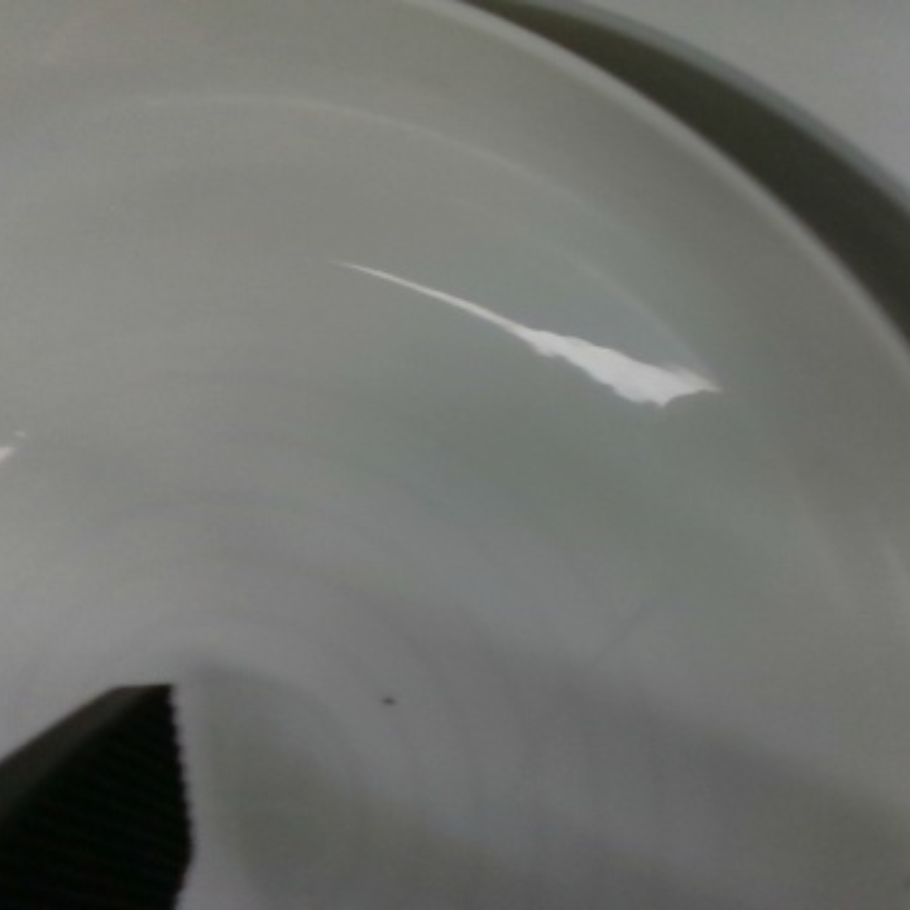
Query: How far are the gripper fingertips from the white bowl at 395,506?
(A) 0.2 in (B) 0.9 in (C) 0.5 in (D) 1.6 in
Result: (D) 1.6 in
